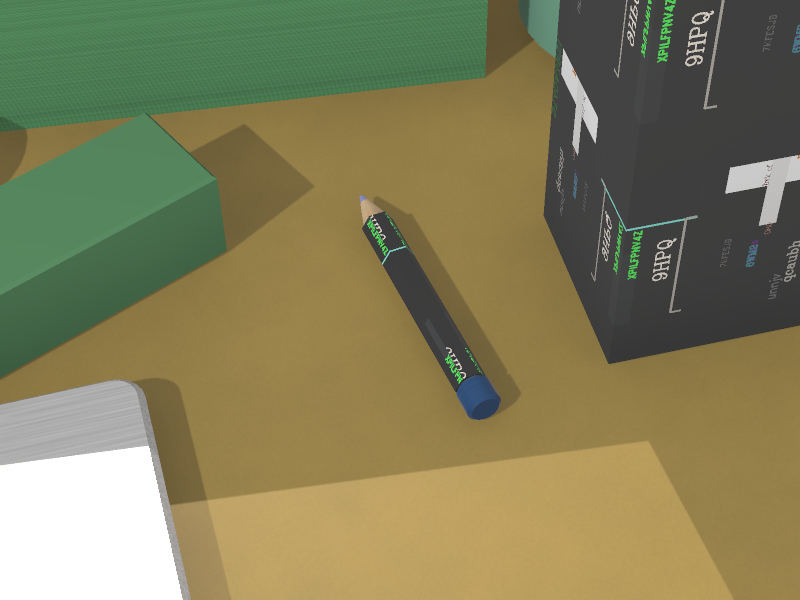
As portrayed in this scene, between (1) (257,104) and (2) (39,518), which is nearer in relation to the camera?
(2) (39,518)

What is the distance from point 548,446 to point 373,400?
51 millimetres

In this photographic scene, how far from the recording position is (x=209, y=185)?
1.521ft

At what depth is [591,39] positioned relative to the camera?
0.413 m

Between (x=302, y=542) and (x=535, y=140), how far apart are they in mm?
169

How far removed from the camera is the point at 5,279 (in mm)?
437

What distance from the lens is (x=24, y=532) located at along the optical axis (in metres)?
0.406

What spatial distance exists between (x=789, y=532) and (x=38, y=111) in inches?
10.70

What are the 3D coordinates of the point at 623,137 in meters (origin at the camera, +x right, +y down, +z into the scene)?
(0.056, -0.041, 0.402)

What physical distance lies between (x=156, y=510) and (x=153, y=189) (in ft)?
0.326

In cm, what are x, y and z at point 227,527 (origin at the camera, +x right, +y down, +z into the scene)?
(-4.5, 6.0, 42.1)

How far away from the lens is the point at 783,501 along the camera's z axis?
42.4cm

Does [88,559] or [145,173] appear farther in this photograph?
[145,173]

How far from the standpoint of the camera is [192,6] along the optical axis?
50.1 cm

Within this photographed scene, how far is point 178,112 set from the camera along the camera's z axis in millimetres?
531

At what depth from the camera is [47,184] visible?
0.462 metres

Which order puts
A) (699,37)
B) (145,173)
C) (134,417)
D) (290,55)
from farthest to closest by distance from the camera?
(290,55), (145,173), (134,417), (699,37)
